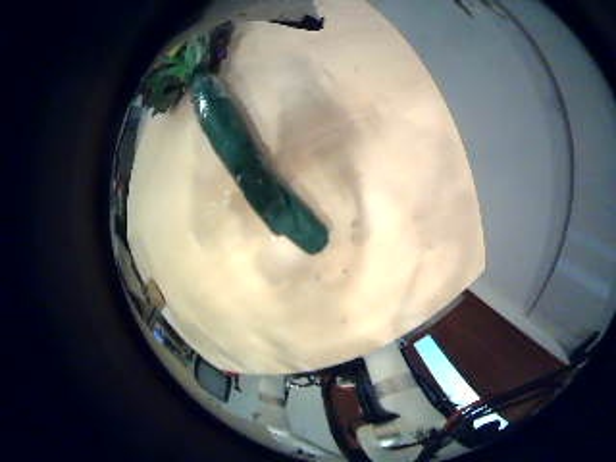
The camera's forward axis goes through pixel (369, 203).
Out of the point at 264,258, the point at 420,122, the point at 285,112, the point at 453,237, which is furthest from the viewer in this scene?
the point at 453,237

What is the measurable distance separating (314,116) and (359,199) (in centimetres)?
10.8

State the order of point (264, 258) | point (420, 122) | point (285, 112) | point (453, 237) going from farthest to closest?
1. point (453, 237)
2. point (420, 122)
3. point (264, 258)
4. point (285, 112)

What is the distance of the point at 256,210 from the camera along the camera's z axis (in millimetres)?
111

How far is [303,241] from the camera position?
5.31 inches

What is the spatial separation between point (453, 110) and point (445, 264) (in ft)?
0.997

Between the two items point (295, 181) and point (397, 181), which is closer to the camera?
point (295, 181)

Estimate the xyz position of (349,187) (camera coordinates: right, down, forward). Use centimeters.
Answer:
(-2.4, -1.8, 16.4)

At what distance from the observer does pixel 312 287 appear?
0.571 feet

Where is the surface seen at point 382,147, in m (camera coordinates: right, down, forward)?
(0.014, -0.067, 0.166)

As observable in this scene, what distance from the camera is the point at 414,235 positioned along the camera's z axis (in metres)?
0.201

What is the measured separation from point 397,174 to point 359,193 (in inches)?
2.13

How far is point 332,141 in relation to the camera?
0.149 meters

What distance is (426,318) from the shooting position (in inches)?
10.19

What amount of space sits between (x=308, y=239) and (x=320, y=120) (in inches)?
5.07

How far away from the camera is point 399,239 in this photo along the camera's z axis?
195mm

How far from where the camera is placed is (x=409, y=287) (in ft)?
0.721

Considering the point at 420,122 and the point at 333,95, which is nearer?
the point at 333,95

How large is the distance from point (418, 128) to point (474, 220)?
0.653ft

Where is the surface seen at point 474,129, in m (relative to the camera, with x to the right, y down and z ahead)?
(0.234, -0.165, 0.256)

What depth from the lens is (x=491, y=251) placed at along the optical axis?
0.515 m
